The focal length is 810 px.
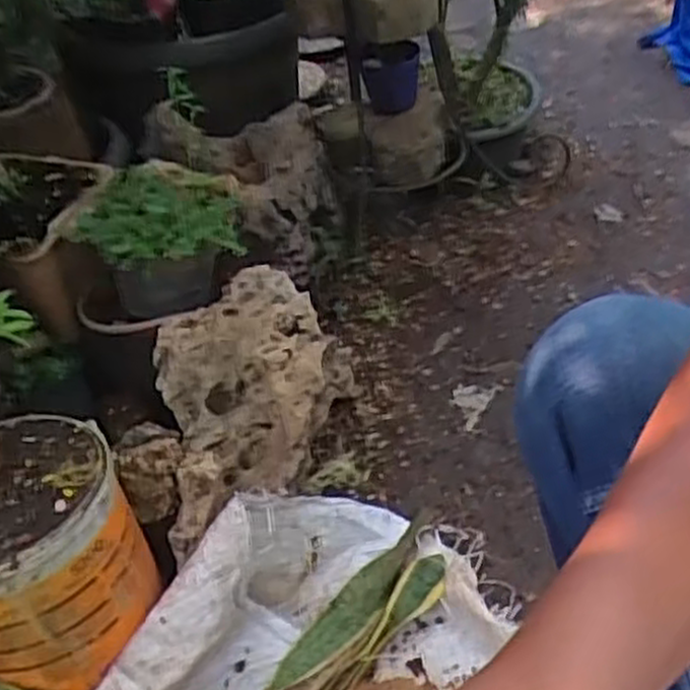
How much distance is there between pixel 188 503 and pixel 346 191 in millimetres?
605

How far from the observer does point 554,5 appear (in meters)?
1.876

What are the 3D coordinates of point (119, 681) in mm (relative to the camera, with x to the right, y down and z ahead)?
(-190, 285, 702)

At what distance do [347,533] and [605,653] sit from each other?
62.2 cm

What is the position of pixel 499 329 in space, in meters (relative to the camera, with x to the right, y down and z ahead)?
(0.212, -0.022, 1.097)

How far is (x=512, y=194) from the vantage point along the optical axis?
1.339m

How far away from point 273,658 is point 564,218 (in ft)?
2.763

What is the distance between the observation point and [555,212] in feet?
4.312

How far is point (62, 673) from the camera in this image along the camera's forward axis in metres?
0.703

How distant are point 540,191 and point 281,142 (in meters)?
0.507

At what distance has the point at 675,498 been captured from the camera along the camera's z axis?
29.2 centimetres

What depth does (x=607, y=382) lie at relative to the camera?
42.8cm

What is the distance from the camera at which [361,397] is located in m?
1.028

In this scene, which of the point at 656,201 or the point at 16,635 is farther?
the point at 656,201

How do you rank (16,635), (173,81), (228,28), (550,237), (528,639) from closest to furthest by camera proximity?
(528,639) < (16,635) < (173,81) < (228,28) < (550,237)

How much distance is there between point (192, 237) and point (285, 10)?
43.1 centimetres

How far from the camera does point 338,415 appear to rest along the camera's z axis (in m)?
1.005

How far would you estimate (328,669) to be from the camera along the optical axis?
2.461 feet

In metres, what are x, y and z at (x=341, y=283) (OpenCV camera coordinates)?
(-0.004, -0.090, 1.192)

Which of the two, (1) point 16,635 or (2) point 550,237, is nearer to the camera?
(1) point 16,635

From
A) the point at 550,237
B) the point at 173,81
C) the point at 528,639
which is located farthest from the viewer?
the point at 550,237

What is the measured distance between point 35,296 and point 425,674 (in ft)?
1.771
